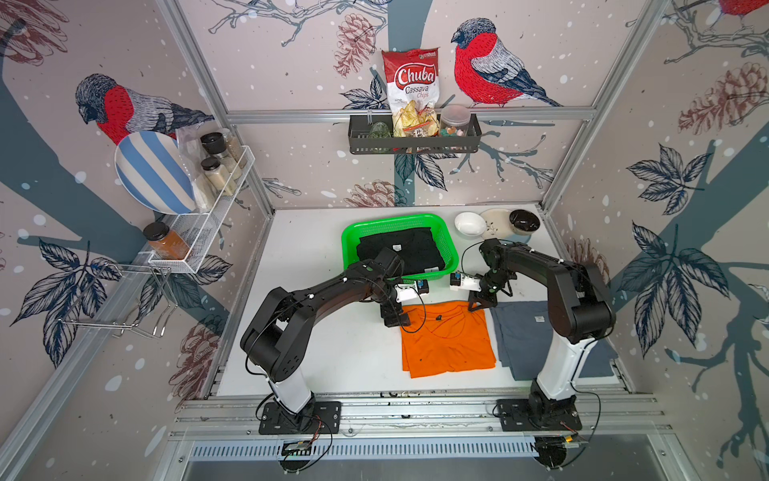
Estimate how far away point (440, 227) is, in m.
1.060
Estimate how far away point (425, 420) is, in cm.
74.9
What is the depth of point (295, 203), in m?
1.257
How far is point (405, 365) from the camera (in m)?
0.823
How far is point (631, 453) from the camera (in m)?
0.696
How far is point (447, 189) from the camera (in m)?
1.251
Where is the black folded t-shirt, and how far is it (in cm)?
(416, 251), 107.6 cm
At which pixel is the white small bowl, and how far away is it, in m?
(470, 223), 1.130 m
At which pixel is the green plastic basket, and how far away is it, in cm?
(351, 235), 103.1 cm
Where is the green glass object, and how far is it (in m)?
(380, 128), 0.916 m
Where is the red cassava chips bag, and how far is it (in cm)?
(415, 113), 84.0 cm
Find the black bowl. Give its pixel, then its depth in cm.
(522, 222), 113.0 cm
